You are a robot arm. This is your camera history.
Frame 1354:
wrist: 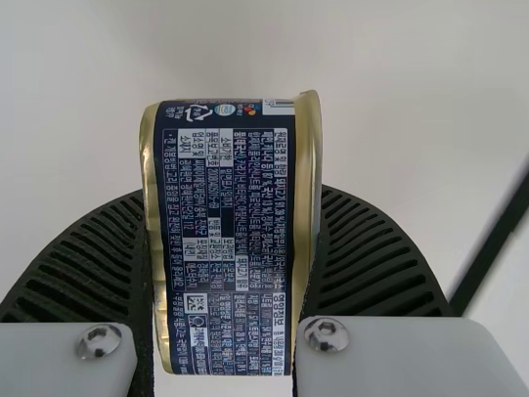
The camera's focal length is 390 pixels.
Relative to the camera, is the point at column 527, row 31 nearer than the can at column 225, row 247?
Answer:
No
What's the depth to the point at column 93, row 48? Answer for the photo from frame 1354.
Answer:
Its depth is about 24.6 centimeters.
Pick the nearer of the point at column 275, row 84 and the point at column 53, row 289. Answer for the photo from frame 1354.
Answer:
The point at column 53, row 289 is closer.
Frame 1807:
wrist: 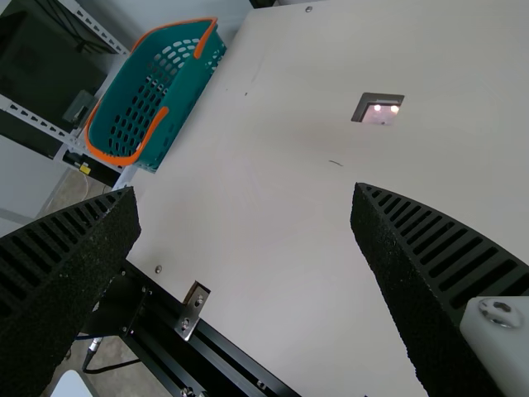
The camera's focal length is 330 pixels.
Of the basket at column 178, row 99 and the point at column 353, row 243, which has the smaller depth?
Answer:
Closer: the point at column 353, row 243
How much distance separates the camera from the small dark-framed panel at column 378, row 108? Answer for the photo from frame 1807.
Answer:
About 46.0 centimeters.
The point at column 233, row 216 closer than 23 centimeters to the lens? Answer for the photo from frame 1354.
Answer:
Yes
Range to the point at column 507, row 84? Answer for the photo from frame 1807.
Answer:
Its depth is about 38.1 centimeters.
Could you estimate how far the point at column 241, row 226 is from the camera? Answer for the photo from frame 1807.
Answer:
Close to 50.5 centimeters.
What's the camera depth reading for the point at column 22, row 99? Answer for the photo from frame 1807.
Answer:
It's 103.3 centimeters away.
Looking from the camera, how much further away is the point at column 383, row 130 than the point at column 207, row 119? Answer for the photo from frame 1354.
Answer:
Looks like 15.6 centimeters.
